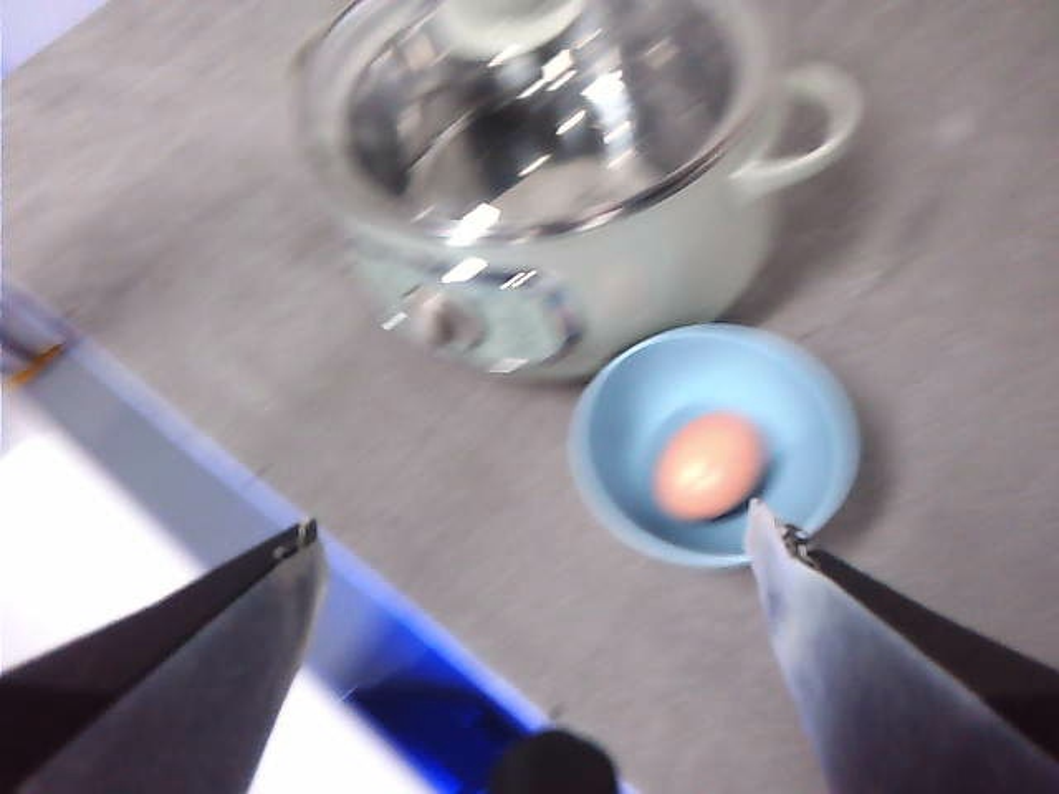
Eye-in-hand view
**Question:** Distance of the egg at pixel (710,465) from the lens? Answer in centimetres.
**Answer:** 35.0 cm or so.

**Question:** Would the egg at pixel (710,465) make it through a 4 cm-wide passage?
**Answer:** no

